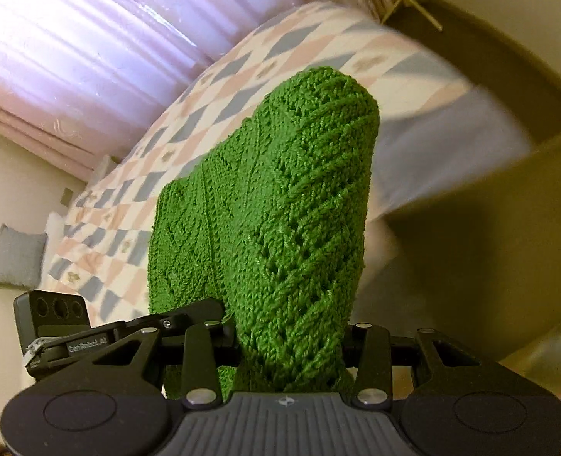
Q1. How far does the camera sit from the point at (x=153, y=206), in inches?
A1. I'd estimate 37.7 inches.

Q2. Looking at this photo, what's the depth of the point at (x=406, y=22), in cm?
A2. Approximately 131.0 centimeters.

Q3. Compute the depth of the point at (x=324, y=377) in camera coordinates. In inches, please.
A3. Roughly 3.2 inches from the viewpoint.

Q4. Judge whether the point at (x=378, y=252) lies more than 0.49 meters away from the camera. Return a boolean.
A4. false

